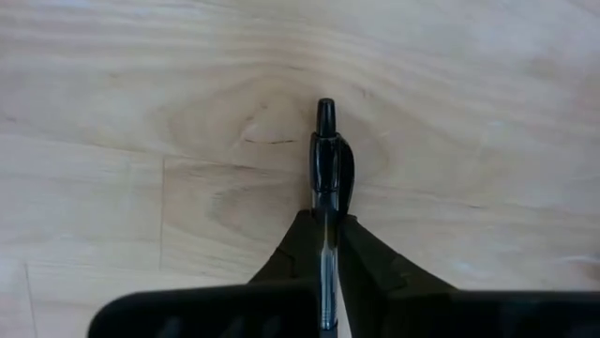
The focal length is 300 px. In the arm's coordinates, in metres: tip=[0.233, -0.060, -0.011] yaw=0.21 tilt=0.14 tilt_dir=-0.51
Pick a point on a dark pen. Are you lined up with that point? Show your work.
Dark pen: pixel (324, 196)
Going straight down, the gripper lands at: (330, 225)
Offset right in the image ≈ -0.004 m
Offset up in the image ≈ 0.015 m
Image right, in the arm's axes = (cos(yaw), sin(yaw)) = (cos(0.21), sin(0.21)) = (0.978, 0.208)
Image up, in the arm's axes = (-sin(yaw), cos(yaw)) = (-0.208, 0.978)
Move = offset right × image right + offset up × image up = -0.004 × (0.978, 0.208) + 0.015 × (-0.208, 0.978) = (-0.007, 0.014) m
Goal = tip + move = (0.233, -0.060) + (-0.007, 0.014) = (0.226, -0.046) m
Length of the move = √((-0.007)² + 0.014²) = 0.016 m
Lined up (within 0.02 m)? 0.016 < 0.02, so yes
